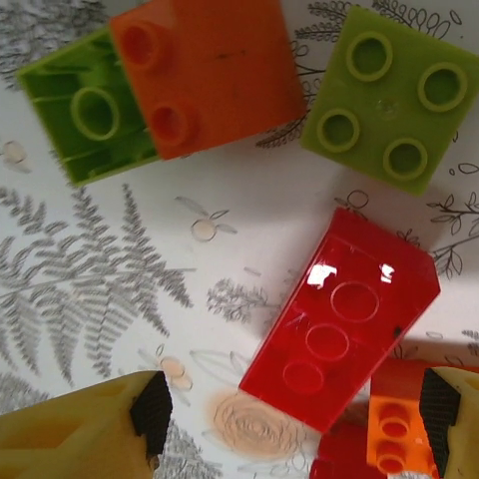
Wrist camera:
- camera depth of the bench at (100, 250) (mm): 144
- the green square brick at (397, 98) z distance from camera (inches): 3
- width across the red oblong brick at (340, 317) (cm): 3
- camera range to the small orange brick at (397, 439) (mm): 118
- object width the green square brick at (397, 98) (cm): 3
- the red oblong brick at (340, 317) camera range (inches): 4
